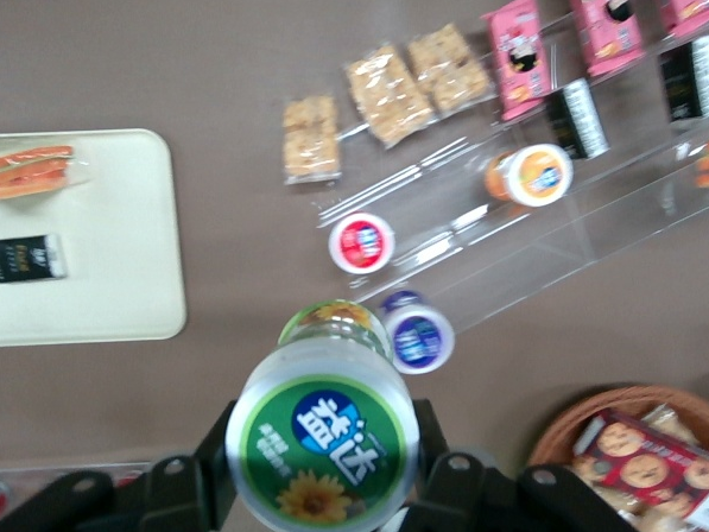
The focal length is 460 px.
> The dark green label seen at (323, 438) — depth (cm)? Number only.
12.2
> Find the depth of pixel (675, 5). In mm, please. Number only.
487
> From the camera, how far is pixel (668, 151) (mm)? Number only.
572
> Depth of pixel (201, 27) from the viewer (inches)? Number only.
21.5
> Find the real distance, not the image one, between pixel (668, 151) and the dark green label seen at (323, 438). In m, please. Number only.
0.639
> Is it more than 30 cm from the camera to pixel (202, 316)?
Yes
